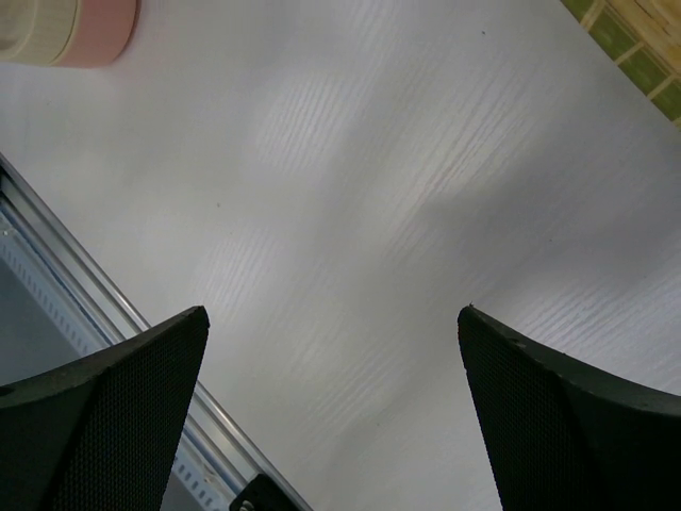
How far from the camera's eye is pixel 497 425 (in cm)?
11.5

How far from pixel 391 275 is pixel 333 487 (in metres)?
0.179

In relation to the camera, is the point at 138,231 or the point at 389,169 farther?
the point at 138,231

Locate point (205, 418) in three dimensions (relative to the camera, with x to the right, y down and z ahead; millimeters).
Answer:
(-120, 142, 369)

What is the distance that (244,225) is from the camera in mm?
280

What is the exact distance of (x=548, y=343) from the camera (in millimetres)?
197

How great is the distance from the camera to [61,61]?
10.26 inches

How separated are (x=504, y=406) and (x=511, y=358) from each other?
0.047ft

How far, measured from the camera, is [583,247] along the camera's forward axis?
0.179 m

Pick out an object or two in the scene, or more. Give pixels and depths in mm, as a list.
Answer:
- mat [638, 32]: 144 mm
- pink-rimmed box [80, 26]: 249 mm

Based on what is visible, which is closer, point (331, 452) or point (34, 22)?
point (34, 22)

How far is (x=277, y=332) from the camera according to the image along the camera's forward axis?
0.291 m

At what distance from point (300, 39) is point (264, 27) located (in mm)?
26

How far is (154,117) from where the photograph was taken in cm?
29.6

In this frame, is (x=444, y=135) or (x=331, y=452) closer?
(x=444, y=135)

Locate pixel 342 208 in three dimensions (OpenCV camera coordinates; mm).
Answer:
(1, -29, 236)

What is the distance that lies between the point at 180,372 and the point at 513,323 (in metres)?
0.154

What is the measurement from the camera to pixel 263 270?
0.282 metres
